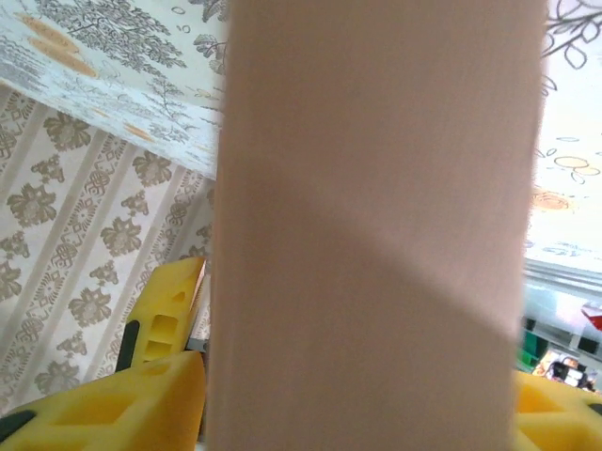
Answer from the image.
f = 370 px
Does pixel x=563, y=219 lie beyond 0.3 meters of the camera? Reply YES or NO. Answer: NO
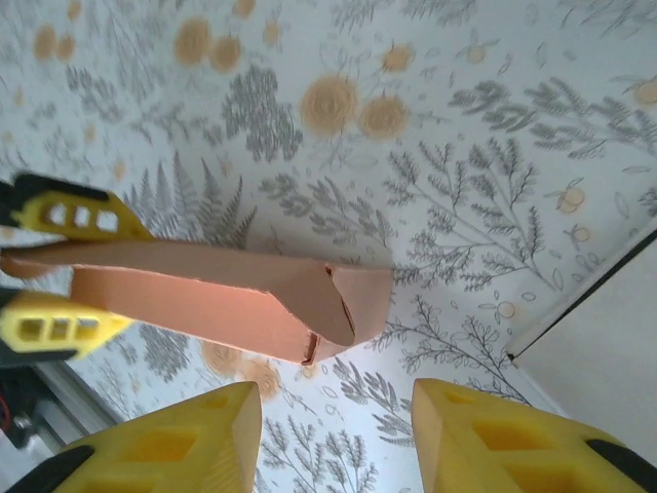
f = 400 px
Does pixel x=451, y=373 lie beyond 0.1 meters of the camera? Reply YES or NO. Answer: YES
